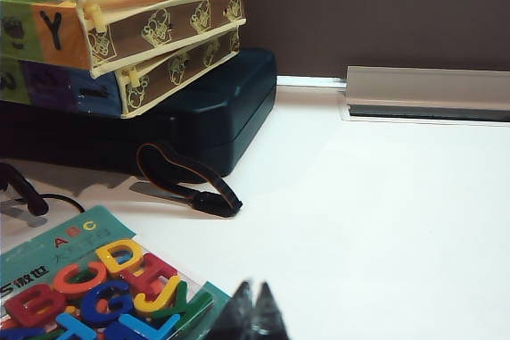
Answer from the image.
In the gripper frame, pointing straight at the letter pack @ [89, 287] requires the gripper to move down.
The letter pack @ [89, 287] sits 0.210 m from the gripper's fingertips.
